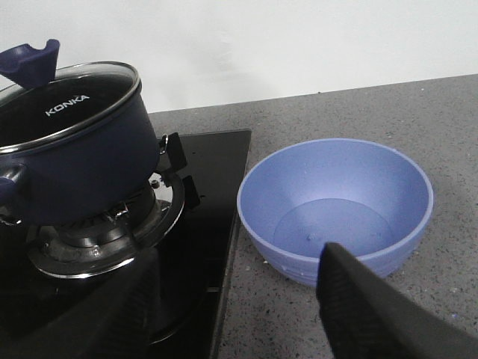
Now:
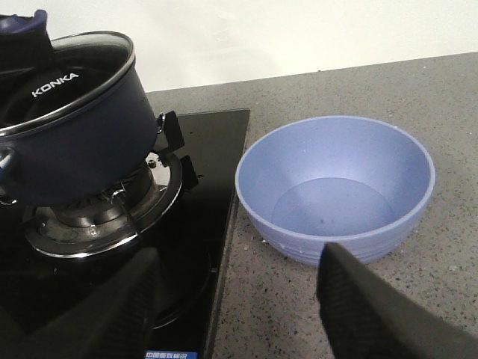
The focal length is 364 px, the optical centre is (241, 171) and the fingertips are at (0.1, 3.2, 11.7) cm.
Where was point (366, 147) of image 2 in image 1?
[365, 169]
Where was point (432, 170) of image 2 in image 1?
[431, 191]
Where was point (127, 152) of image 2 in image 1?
[131, 171]
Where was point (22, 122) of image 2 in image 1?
[34, 139]
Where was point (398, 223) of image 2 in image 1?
[398, 245]
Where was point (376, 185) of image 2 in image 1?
[376, 206]
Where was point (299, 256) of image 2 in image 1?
[300, 278]
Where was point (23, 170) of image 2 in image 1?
[32, 187]
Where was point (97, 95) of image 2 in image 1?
[105, 116]
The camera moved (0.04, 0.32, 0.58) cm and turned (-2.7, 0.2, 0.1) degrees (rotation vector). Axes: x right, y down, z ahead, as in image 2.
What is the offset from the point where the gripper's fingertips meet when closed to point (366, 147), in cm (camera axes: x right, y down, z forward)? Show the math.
In image 1: (365, 169)
Lens distortion: small
Without the rotation = (365, 169) rotated by (2.7, -0.2, -0.1) degrees = (364, 152)
Disparity in y = 152 - 147 = 5 px, too small to triangulate
Depth ≈ 33.9 cm
Right of the camera = (x - centre x) * depth / focal length = (366 - 241) * 33.9 / 364 = 11.6 cm
Down from the camera = (y - centre y) * depth / focal length = (147 - 171) * 33.9 / 364 = -2.2 cm
Offset = (right, down, depth) - fingertips = (11.6, -2.2, 33.9) - (0.1, 3.2, 11.7) = (11.5, -5.4, 22.2) cm
Between the fingers? no
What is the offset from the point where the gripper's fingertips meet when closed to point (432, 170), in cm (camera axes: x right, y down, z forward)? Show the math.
In image 1: (431, 191)
Lens distortion: small
Without the rotation = (431, 191) rotated by (2.7, -0.2, -0.1) degrees = (429, 173)
Disparity in x = 429 - 432 = -3 px, too small to triangulate
Depth ≈ 26.2 cm
Right of the camera ≈ 13.6 cm
Down from the camera ≈ -0.1 cm
Offset = (right, down, depth) - fingertips = (13.6, -0.1, 26.2) - (0.1, 3.2, 11.7) = (13.5, -3.3, 14.5) cm
Between the fingers? no
